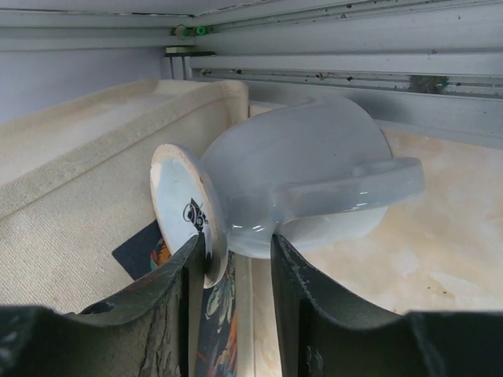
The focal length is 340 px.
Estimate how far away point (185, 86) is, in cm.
29.6
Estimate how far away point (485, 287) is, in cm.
14.5
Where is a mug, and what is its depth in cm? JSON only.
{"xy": [297, 177], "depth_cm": 14.3}
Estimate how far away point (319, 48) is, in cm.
23.5
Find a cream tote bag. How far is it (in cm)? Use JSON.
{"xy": [33, 188], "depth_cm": 16.0}
